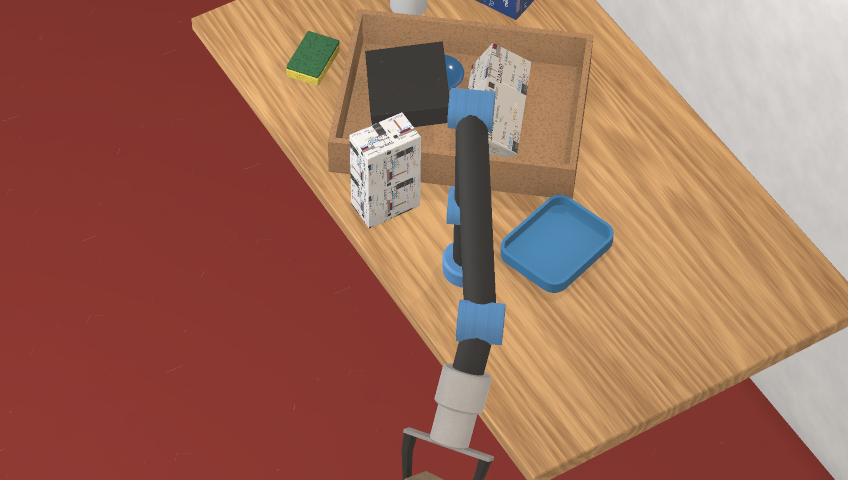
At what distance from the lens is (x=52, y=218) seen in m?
4.85

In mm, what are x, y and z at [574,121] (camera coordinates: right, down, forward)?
(250, -197, 3919)

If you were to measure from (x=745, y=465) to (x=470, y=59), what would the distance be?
1030mm

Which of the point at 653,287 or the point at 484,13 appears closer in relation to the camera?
the point at 653,287

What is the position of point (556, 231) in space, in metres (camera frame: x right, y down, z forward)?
(0.212, -0.014, 3.772)

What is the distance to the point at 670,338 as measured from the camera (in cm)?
364.6

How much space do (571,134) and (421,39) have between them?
0.31 metres

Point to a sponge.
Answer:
(313, 58)

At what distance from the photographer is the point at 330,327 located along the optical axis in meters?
4.68

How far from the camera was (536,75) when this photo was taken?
398.3 centimetres

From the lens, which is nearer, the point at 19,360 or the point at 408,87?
the point at 408,87

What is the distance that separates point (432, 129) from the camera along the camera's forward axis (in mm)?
3905

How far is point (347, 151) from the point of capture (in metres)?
3.80

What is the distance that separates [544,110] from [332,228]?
3.300 feet

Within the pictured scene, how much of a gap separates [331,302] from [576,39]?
100.6 centimetres

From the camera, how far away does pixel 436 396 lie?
3.27 metres

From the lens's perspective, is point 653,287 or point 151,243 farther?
point 151,243

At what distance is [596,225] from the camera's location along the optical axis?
377.7 centimetres
